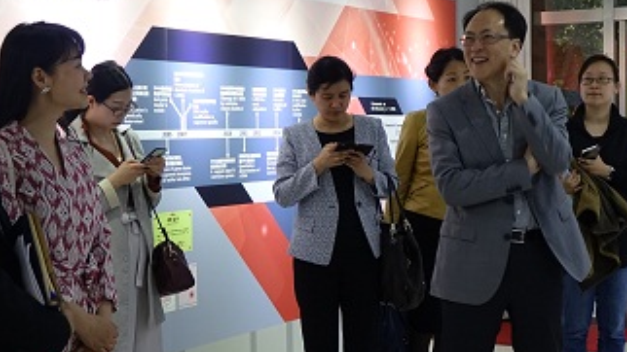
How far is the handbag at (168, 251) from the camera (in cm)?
466.0
